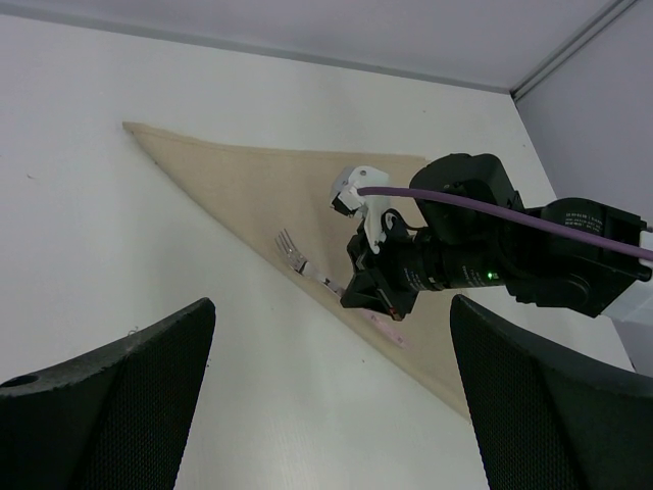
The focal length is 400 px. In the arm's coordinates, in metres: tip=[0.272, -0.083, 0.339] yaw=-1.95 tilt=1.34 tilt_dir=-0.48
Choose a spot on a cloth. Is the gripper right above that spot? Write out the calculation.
Cloth: pixel (261, 191)
Where the gripper would land: (204, 388)
Gap right in the image ≈ 0.040 m
Gap up in the image ≈ 0.255 m
Image right, in the arm's axes = (cos(yaw), sin(yaw)) = (cos(-1.95), sin(-1.95)) = (-0.370, -0.929)
Image up, in the arm's axes = (-sin(yaw), cos(yaw)) = (0.929, -0.370)
Move = gap right × image right + gap up × image up = 0.040 × (-0.370, -0.929) + 0.255 × (0.929, -0.370) = (0.222, -0.132) m
Goal = tip + move = (0.272, -0.083) + (0.222, -0.132) = (0.494, -0.215) m
Length of the move = √(0.222² + (-0.132)²) = 0.258 m
Lined up (within 0.02 m)? 0.258 ≥ 0.02, so no
